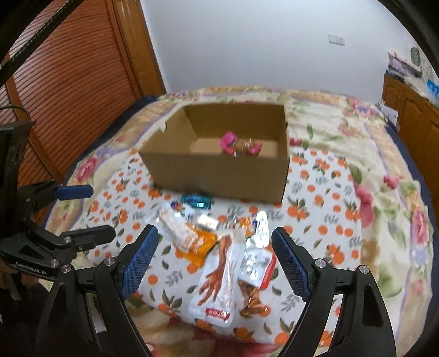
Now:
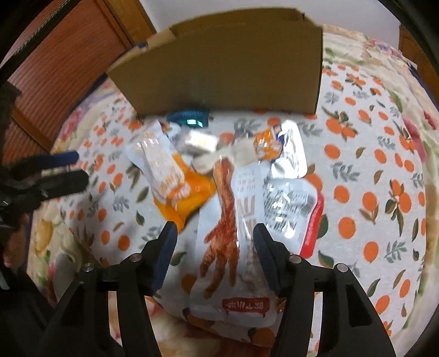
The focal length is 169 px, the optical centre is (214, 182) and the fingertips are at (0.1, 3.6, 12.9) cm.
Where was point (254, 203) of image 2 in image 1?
[236, 261]
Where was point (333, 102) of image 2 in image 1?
[297, 191]
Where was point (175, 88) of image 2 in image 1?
[189, 179]
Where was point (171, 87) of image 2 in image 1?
[187, 178]
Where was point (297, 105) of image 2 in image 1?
[269, 199]
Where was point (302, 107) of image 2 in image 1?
[272, 200]
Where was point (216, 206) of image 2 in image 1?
[216, 259]
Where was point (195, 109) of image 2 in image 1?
[201, 195]
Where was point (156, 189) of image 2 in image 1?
[180, 244]
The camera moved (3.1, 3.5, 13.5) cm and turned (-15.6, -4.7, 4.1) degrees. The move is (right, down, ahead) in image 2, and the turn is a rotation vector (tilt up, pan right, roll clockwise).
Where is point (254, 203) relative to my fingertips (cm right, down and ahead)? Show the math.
Match in image 1: (236, 261)
Lens distortion: small
Without the rotation = (236, 261) rotated by (15.6, 4.7, -4.1) degrees = (252, 209)
Shift in y = 209 − 203 = 6 px, too small to triangulate
Estimated depth ≈ 13.9 cm
Right of the camera = (x − centre x) × depth ÷ focal length = (254 − 214) × 13.9 ÷ 169 = 3.3 cm
Down from the camera = (y − centre y) × depth ÷ focal length = (203 − 182) × 13.9 ÷ 169 = 1.7 cm
From the fingertips = (right, down, depth) − fingertips = (3.3, 1.7, 13.9) − (0.1, 3.6, 12.9) = (3.2, -1.9, 1.0) cm
Between the fingers? maybe
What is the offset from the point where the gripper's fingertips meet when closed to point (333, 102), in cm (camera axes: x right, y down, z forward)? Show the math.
Match in image 1: (297, 191)
Lens distortion: too large to triangulate
Estimated depth ≈ 18.8 cm
Right of the camera ≈ 18.0 cm
Down from the camera ≈ -12.0 cm
From the fingertips = (right, down, depth) − fingertips = (18.0, -12.0, 18.8) − (0.1, 3.6, 12.9) = (17.9, -15.6, 5.9) cm
Between the fingers? no
